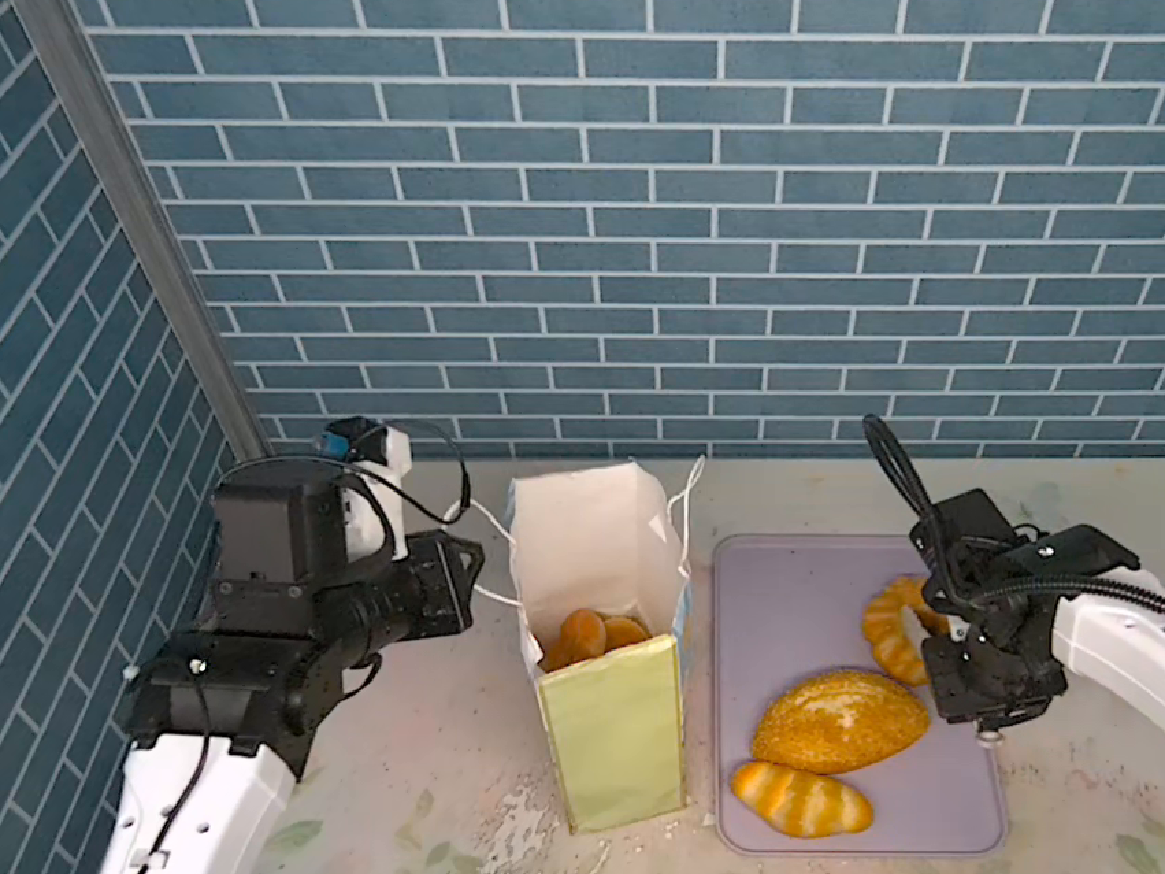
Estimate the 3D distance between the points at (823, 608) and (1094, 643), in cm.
49.9
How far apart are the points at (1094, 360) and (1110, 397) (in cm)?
6.6
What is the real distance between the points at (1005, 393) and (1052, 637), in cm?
64.7
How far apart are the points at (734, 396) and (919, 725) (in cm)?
46.3
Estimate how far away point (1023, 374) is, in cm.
118.3
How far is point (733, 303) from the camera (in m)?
1.114
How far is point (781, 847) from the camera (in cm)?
92.1
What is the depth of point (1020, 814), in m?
0.948
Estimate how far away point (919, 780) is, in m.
0.965
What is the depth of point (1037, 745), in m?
0.994
